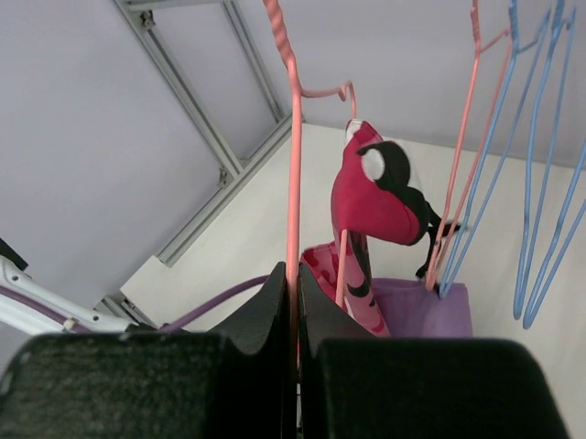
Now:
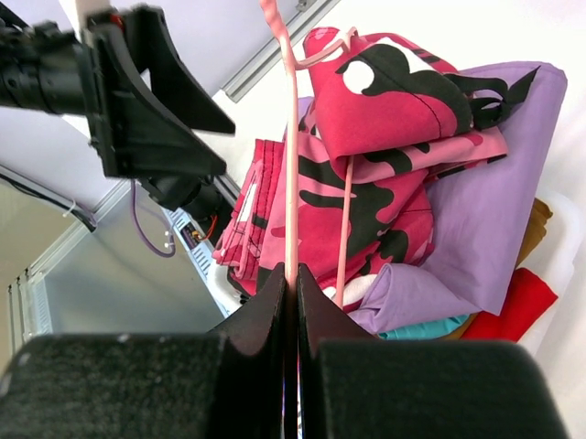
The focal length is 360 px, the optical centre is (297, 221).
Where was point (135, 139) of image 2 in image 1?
hidden
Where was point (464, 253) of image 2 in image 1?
hidden
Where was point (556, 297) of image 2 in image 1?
hidden
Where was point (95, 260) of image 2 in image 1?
out of view
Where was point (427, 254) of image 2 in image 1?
hidden
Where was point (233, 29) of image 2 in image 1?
[162, 207]
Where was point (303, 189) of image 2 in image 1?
hidden
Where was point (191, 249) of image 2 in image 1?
hidden
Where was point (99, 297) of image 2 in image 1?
out of view
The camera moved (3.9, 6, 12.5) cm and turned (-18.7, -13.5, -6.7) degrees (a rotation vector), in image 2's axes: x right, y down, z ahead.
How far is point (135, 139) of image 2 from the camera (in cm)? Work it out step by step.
In image 1: hidden, so can't triangulate
Estimated depth ≈ 25.8 cm
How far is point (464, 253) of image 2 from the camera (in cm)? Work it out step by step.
In image 1: hidden, so can't triangulate
Estimated depth ≈ 28.5 cm
